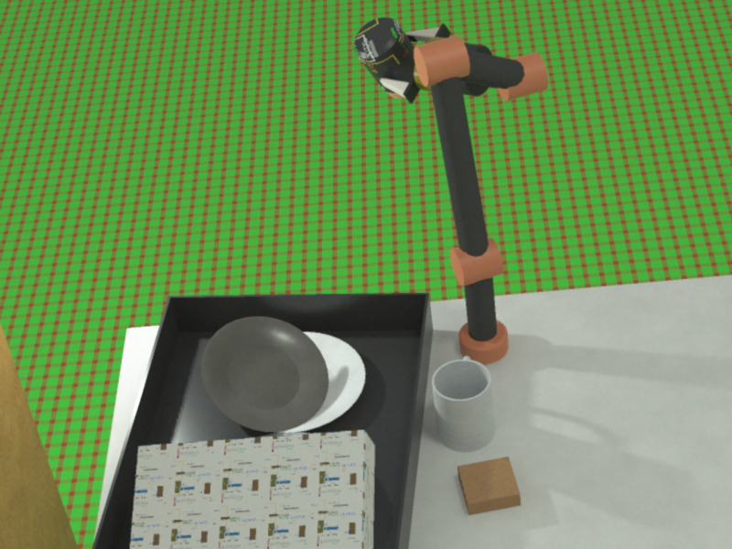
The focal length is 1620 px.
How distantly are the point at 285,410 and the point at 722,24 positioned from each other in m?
2.423

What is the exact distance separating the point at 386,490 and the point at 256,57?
2431 mm

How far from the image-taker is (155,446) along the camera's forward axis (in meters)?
2.102

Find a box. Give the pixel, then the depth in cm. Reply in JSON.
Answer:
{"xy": [489, 486], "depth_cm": 216.6}

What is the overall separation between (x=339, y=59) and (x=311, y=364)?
7.050ft

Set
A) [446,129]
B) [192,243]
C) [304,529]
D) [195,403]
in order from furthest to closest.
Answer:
[192,243] → [195,403] → [446,129] → [304,529]

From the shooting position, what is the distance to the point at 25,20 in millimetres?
4739

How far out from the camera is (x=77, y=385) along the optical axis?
351.3 centimetres

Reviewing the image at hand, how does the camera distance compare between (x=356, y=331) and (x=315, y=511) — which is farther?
(x=356, y=331)

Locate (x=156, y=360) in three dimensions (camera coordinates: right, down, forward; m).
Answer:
(-0.309, 0.126, 2.379)

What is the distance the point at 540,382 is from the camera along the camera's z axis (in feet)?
7.672

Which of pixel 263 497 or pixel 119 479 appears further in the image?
pixel 119 479

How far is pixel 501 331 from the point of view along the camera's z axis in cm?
237.9

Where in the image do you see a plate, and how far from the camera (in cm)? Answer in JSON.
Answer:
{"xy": [264, 373], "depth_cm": 234.1}

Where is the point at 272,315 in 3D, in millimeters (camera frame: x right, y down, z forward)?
(-143, 62, 2461)

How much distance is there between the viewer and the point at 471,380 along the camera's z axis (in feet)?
7.434

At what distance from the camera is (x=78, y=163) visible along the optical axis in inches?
163.54

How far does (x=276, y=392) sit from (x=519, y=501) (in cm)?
39.8

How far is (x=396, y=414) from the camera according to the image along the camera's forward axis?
2317 mm
